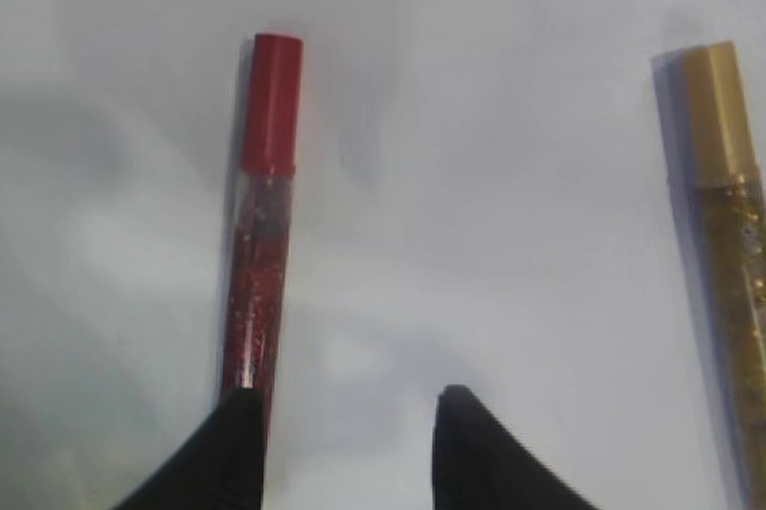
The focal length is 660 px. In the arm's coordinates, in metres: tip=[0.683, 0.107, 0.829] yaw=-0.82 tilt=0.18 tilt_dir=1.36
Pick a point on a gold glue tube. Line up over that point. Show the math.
Gold glue tube: pixel (732, 267)
Spot straight below the gripper: (367, 325)
Offset right in the image ≈ 0.088 m
Offset up in the image ≈ 0.021 m
Image right, in the arm's axes = (cos(yaw), sin(yaw)) = (cos(-0.82), sin(-0.82)) = (0.682, -0.731)
Image up, in the arm's axes = (-sin(yaw), cos(yaw)) = (0.731, 0.682)
Move = offset right × image right + offset up × image up = 0.088 × (0.682, -0.731) + 0.021 × (0.731, 0.682) = (0.075, -0.050) m
New position = tip + move = (0.683, 0.107) + (0.075, -0.050) = (0.758, 0.057) m
Length of the move = √(0.075² + (-0.050)²) = 0.090 m
Lined up before the move (within 0.02 m)? 0.090 ≥ 0.02, so no
